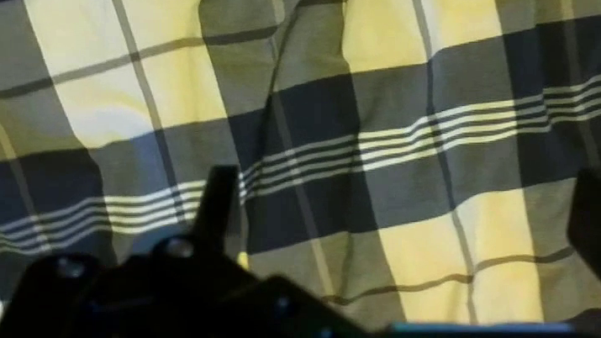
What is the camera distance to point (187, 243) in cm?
11.8

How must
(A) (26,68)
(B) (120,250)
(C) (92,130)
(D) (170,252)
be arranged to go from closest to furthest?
1. (D) (170,252)
2. (A) (26,68)
3. (C) (92,130)
4. (B) (120,250)

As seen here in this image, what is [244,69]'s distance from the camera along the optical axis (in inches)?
22.86

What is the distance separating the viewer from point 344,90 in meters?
0.59

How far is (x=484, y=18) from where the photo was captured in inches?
21.80

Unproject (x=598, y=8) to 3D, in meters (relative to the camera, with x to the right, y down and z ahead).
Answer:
(0.265, -0.143, 0.547)

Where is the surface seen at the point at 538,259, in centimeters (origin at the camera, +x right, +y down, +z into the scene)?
(24.1, 9.1, 64.1)

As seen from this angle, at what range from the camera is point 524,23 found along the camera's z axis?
1.821 feet

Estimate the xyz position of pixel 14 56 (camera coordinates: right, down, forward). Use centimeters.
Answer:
(-25.2, -9.9, 53.3)

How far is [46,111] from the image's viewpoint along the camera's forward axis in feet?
1.85

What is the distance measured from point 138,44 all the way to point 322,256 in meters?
0.28

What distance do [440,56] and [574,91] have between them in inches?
5.05

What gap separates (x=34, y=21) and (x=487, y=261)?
49.2 cm

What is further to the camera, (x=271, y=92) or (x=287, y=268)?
(x=287, y=268)

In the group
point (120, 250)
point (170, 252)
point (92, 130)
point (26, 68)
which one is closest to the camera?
point (170, 252)

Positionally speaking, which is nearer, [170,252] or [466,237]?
[170,252]

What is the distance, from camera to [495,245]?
637 mm

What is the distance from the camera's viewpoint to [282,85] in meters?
0.59

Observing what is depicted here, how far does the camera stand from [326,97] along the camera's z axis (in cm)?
59.5

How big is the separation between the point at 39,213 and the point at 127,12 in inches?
8.80

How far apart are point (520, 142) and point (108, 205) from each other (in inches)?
16.17

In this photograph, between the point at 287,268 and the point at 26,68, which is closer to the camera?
the point at 26,68

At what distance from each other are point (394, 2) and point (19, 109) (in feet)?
1.16
